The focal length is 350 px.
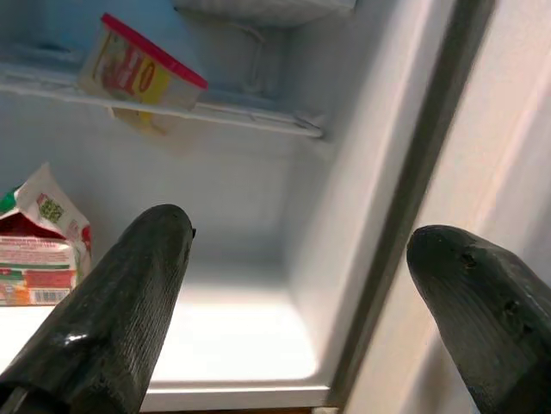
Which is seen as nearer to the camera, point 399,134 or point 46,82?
point 399,134

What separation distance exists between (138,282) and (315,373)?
0.272 metres

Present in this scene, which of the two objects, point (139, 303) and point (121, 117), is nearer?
point (139, 303)

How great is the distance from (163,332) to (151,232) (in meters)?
0.024

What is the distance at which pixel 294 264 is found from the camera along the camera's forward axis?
386 millimetres

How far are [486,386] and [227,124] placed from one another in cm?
33.4

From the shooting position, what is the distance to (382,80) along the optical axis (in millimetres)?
235

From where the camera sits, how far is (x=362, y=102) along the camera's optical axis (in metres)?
0.261

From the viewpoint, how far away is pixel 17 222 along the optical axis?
0.275 metres

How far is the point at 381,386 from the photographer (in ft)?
0.710

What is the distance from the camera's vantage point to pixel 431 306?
3.57 inches

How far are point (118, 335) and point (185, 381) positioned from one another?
0.253m

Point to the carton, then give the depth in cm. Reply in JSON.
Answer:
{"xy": [39, 249], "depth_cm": 28.5}

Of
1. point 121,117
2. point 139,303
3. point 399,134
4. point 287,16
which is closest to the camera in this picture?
point 139,303

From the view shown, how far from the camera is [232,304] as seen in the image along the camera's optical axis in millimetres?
365

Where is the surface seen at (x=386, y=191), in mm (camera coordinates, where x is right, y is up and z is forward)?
(74, 8, 232)

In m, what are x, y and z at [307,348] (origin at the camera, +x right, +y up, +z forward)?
(0.030, -0.134, 0.322)

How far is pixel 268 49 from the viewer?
0.499m
